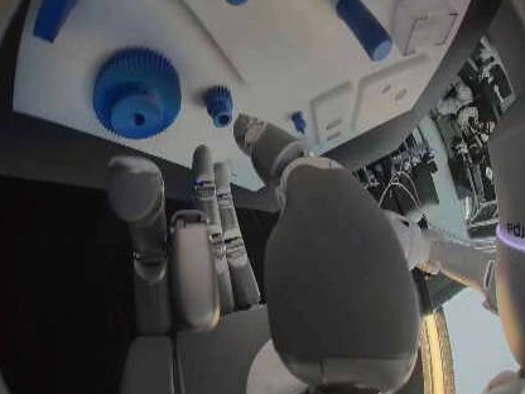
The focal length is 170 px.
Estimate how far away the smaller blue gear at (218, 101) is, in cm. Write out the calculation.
Actual size ≈ 2.7 cm
Opposite edges: (218, 86), (218, 126)
Size in pixels = 126 - 86 = 40 px
Depth = focal length * actual size / size in pixels = 170 * 2.7 / 40 = 11.5 cm
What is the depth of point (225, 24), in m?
0.077
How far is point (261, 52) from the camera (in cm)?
10.4
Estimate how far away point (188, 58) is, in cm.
9.0
